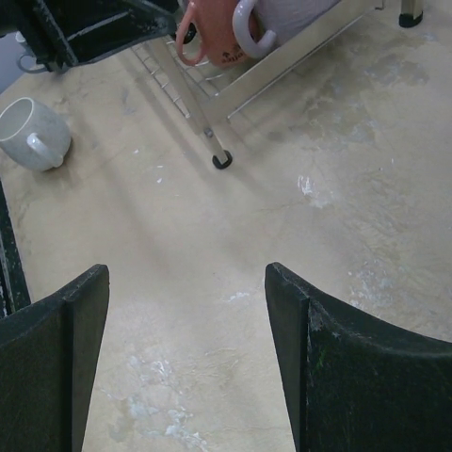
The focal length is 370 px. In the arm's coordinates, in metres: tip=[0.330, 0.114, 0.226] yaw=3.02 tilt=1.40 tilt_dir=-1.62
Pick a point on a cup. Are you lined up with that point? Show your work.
Cup: at (211, 16)
Going straight down, the gripper lands at: (292, 354)
Gap right in the picture ~ -0.016 m
Gap up in the picture ~ 0.327 m
Picture right, in the arm's axes = (cos(yaw), sin(yaw)) = (cos(3.02), sin(3.02)) = (-0.993, 0.121)
Picture up, in the arm's axes = (-sin(yaw), cos(yaw)) = (-0.121, -0.993)
Move = gap right * picture right + gap up * picture up = -0.016 * (-0.993, 0.121) + 0.327 * (-0.121, -0.993) = (-0.024, -0.327) m
Target = tip + move = (0.330, 0.114) + (-0.024, -0.327) = (0.306, -0.213) m
Distance to move = sqrt((-0.024)**2 + (-0.327)**2) = 0.328 m
Lined up (within 0.02 m)? 0.328 >= 0.02, so no
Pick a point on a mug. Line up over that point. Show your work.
Mug: at (30, 132)
Going straight down, the gripper lands at: (292, 354)
Gap right in the picture ~ -0.298 m
Gap up in the picture ~ 0.304 m
Picture right, in the arm's axes = (cos(yaw), sin(yaw)) = (cos(3.02), sin(3.02)) = (-0.993, 0.121)
Picture up, in the arm's axes = (-sin(yaw), cos(yaw)) = (-0.121, -0.993)
Move = gap right * picture right + gap up * picture up = -0.298 * (-0.993, 0.121) + 0.304 * (-0.121, -0.993) = (0.259, -0.338) m
Target = tip + move = (0.330, 0.114) + (0.259, -0.338) = (0.589, -0.224) m
Distance to move = sqrt(0.259**2 + (-0.338)**2) = 0.426 m
Lined up before moving (within 0.02 m)? 0.426 >= 0.02, so no
